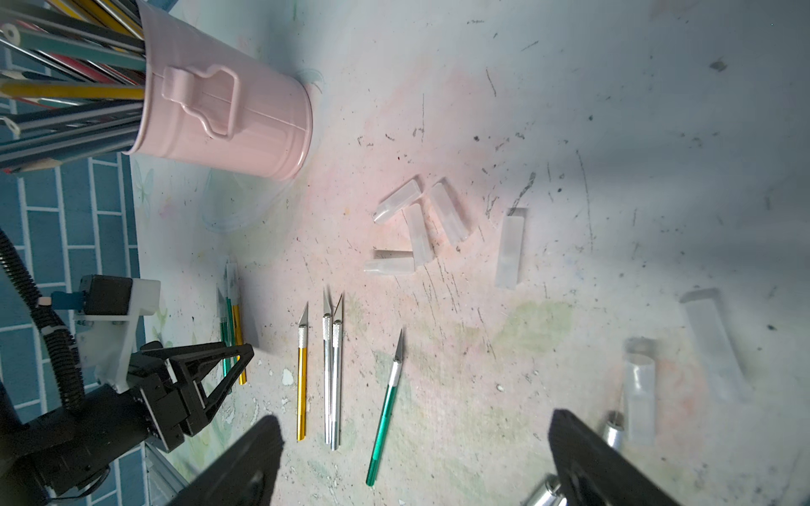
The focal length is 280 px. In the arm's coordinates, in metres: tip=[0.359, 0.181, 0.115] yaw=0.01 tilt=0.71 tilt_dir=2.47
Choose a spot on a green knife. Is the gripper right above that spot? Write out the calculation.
Green knife: at (398, 355)
Going straight down, the gripper lands at: (502, 342)
Error right in the picture ≈ -0.079 m
Error up in the picture ≈ -0.022 m
Picture right, in the arm's axes = (cos(yaw), sin(yaw)) = (cos(0.01), sin(0.01)) = (1.000, 0.010)
Picture up, in the arm's axes = (-sin(yaw), cos(yaw)) = (-0.010, 1.000)
Move = error right × picture right + error up × picture up = -0.079 × (1.000, 0.010) + (-0.022) × (-0.010, 1.000) = (-0.079, -0.023) m
Target = tip + move = (0.359, 0.181) + (-0.079, -0.023) = (0.280, 0.158) m
Distance to move = √((-0.079)² + (-0.023)²) = 0.082 m
Lined up (within 0.02 m)? 0.082 ≥ 0.02, so no
